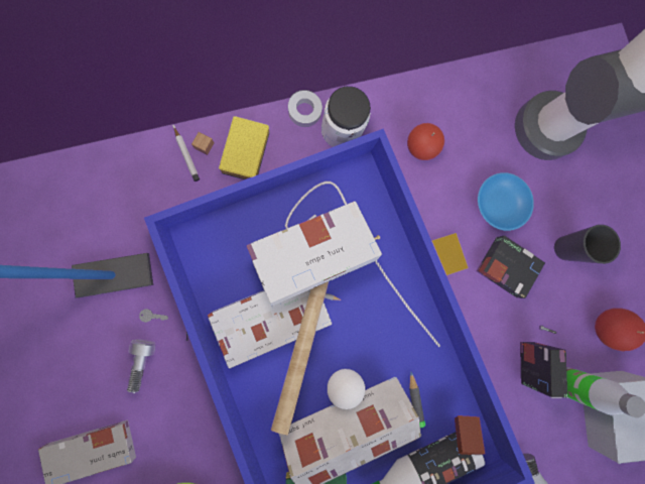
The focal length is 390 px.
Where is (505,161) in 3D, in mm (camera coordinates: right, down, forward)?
(341, -149, 726)

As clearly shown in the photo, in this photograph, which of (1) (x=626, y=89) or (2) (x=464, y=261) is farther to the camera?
(2) (x=464, y=261)

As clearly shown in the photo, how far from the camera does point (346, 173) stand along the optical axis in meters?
0.695

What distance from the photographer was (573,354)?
2.297 feet

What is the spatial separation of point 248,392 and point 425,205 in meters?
0.446

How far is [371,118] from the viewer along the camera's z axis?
2.336 feet

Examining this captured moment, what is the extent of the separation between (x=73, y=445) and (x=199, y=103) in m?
1.046

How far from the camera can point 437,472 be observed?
1.968ft

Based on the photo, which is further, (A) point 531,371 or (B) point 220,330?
(A) point 531,371

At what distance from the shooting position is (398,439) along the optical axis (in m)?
0.587

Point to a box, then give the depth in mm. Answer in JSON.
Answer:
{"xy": [259, 325], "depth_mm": 613}

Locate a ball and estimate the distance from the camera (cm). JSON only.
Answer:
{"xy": [346, 389], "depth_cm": 56.4}

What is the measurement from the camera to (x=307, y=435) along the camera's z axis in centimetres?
58.1

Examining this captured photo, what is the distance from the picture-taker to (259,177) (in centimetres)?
60.8

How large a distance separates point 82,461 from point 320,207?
54.6 centimetres

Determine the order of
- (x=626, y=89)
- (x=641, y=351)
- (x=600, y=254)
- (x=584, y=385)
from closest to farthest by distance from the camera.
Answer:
(x=626, y=89) → (x=584, y=385) → (x=600, y=254) → (x=641, y=351)

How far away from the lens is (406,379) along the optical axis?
2.191ft

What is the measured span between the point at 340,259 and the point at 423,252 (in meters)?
0.152

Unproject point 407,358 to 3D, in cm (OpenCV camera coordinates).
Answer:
(14.7, 20.1, 67.1)
